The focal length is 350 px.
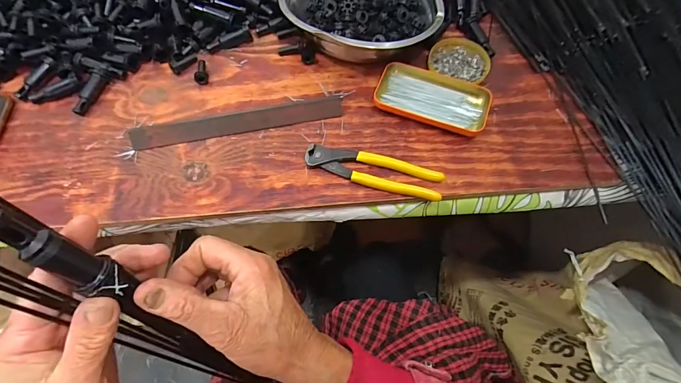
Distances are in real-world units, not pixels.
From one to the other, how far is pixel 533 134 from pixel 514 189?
86 millimetres

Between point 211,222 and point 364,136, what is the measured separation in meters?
0.221

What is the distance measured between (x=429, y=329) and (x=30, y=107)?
62.7 cm

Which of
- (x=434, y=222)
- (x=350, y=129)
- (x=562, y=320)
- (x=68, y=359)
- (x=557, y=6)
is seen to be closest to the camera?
(x=68, y=359)

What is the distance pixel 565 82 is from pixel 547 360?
0.461 metres

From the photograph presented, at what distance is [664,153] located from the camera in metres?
0.436

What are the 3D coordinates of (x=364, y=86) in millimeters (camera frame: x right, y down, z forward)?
(34, -146, 490)

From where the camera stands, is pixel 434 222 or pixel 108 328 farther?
pixel 434 222

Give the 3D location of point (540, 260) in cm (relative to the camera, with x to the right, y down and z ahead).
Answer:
(56.7, 19.4, 99.4)

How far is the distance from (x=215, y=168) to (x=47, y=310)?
0.248 m

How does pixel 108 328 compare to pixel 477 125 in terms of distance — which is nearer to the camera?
pixel 108 328

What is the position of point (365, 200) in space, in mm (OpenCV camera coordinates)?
(30, 10, 419)

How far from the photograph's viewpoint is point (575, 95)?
1.576 feet

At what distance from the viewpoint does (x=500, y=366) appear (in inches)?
22.41

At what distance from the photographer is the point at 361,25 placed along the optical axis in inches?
19.61

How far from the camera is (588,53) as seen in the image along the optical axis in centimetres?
49.3

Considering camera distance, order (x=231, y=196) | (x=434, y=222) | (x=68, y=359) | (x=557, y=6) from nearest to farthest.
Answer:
(x=68, y=359) → (x=231, y=196) → (x=557, y=6) → (x=434, y=222)

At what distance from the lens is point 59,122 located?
465 millimetres

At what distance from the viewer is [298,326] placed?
24.8 cm

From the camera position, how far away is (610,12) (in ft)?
1.643

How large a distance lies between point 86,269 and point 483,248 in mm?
1138

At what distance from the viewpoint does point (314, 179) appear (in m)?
0.430
